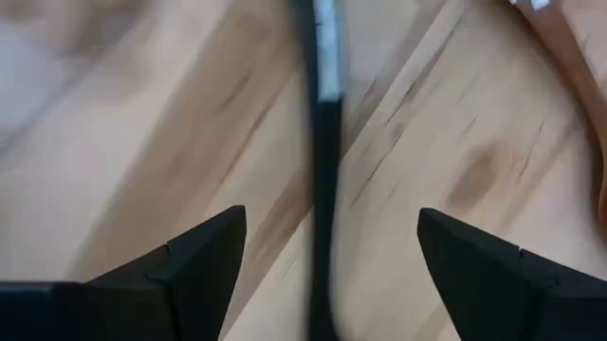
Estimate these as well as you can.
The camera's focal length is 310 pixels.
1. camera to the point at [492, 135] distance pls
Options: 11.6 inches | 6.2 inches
6.2 inches
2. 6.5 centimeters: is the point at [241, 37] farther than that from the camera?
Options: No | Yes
Yes
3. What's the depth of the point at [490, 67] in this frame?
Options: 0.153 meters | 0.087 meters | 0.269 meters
0.153 meters
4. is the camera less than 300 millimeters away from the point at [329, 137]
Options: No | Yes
Yes
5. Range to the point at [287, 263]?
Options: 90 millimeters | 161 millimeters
161 millimeters
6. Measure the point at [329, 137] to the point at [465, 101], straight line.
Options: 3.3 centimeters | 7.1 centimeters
7.1 centimeters
